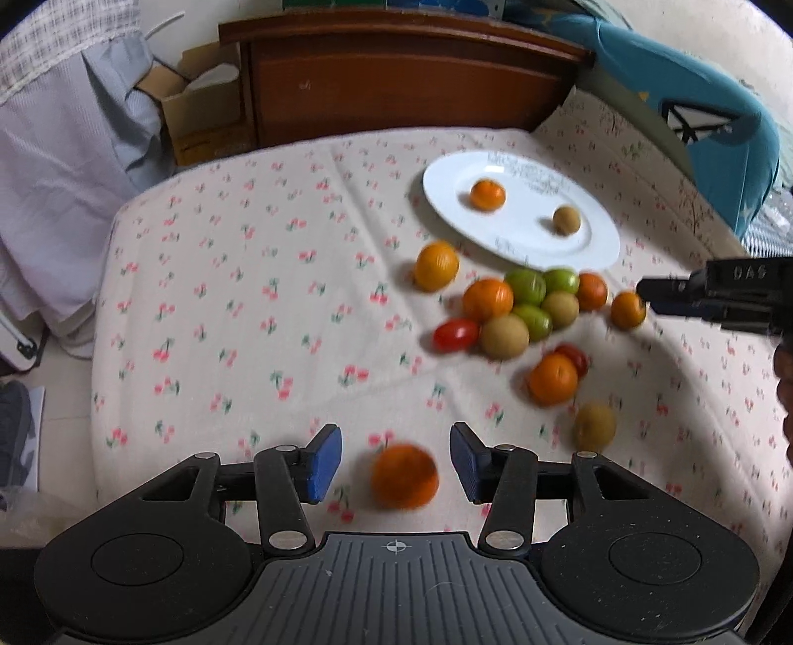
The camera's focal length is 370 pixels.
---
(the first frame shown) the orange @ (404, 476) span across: 3.2 centimeters
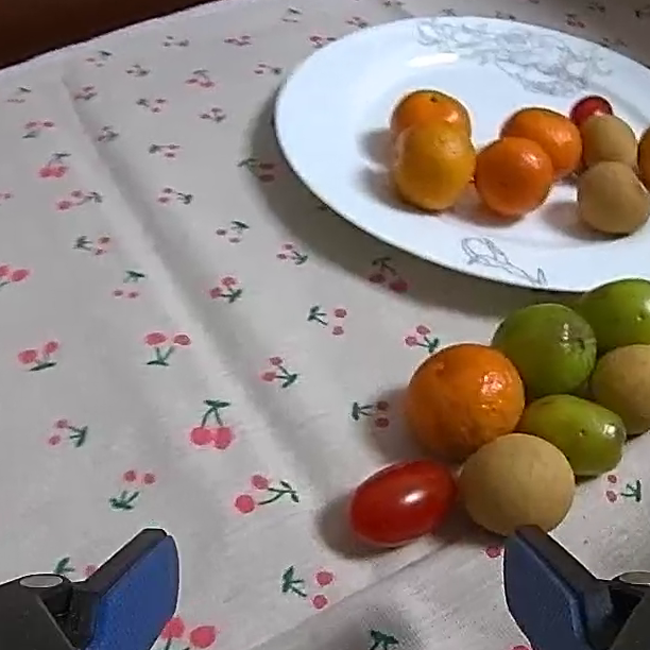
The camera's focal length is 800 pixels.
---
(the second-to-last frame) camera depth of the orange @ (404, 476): 15.8 centimeters
